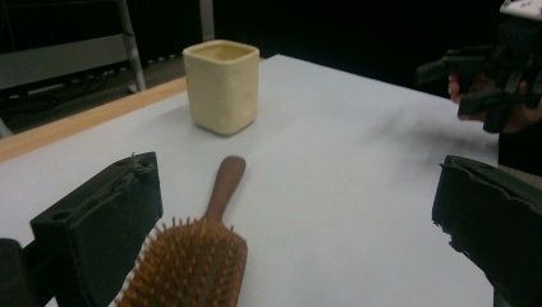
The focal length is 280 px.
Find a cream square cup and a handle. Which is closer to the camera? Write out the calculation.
Cream square cup: pixel (214, 106), depth ≈ 37.5 cm
Handle: pixel (230, 173), depth ≈ 31.1 cm
Comparison: 31.1 < 37.5
Closer to the camera: handle
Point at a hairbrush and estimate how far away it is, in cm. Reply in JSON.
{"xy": [188, 269], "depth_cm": 20.0}
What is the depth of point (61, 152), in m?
0.353
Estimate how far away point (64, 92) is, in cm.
183.5
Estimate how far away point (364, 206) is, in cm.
30.6
